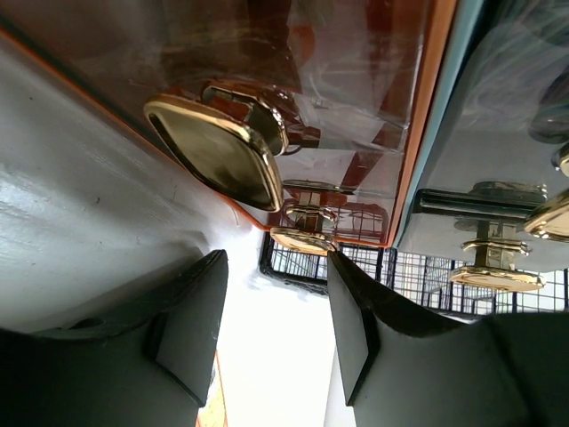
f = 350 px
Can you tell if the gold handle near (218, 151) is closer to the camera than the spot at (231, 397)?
yes

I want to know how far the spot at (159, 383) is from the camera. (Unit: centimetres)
7.5 centimetres

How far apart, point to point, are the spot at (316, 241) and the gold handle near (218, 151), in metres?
0.086 metres

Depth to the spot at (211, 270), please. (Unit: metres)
0.124 metres

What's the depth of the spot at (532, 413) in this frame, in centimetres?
3.0 centimetres

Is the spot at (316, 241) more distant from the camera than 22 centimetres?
no

